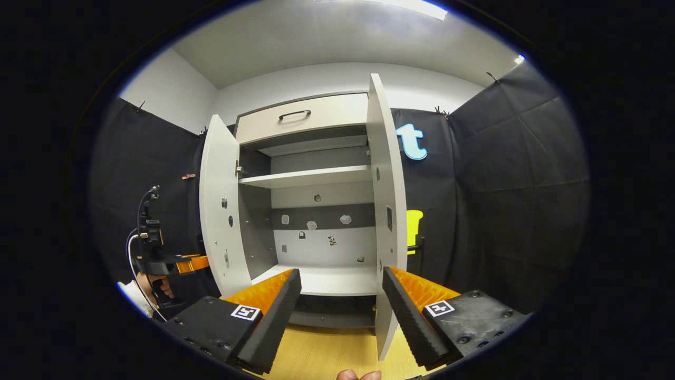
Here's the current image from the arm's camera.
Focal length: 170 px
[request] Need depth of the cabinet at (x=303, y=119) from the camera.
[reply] 52.1 centimetres
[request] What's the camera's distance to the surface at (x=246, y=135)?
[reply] 53.1 centimetres
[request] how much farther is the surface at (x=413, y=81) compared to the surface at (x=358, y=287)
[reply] 61.1 centimetres
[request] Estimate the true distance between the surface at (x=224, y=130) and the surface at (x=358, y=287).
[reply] 74.7 centimetres
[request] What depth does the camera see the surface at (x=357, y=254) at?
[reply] 79.4 centimetres
